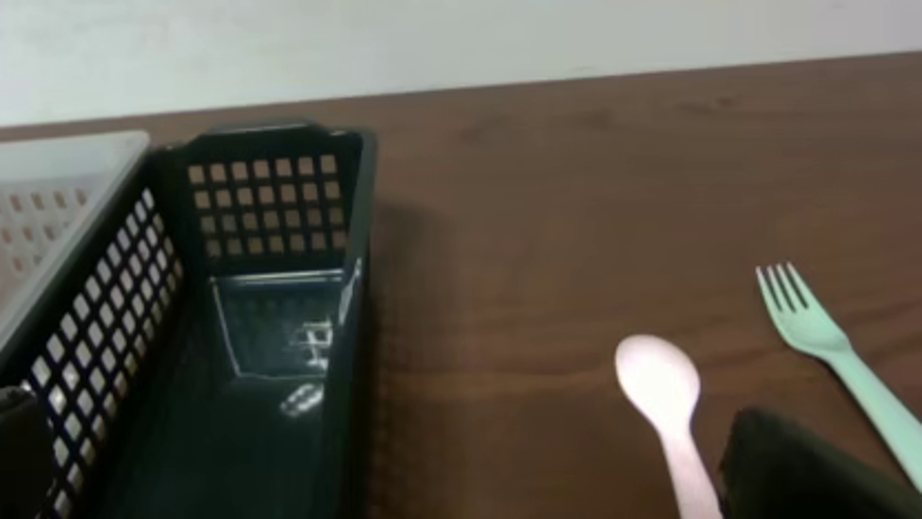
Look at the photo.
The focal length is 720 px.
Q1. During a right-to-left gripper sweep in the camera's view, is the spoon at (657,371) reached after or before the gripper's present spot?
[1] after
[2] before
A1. [2] before

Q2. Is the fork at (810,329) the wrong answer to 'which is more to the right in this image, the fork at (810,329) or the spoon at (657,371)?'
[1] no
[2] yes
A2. [1] no

